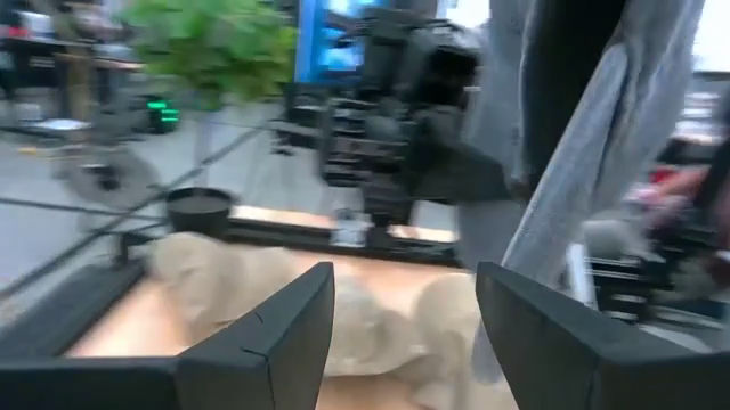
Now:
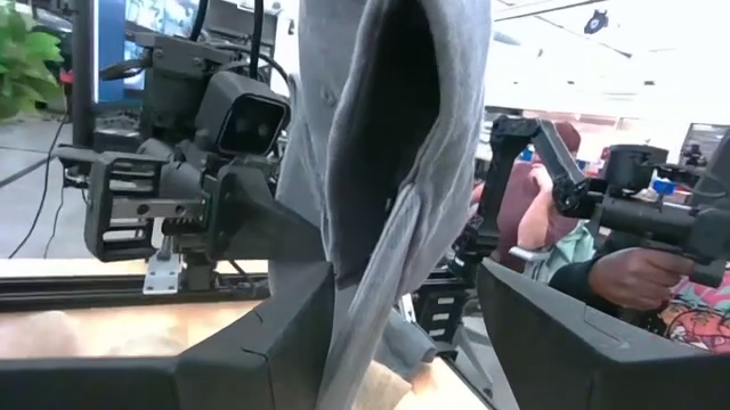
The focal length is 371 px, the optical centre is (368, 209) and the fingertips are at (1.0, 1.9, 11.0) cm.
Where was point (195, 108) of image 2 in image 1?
[395, 70]
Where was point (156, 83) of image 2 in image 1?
[369, 50]
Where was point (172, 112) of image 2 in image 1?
[378, 75]
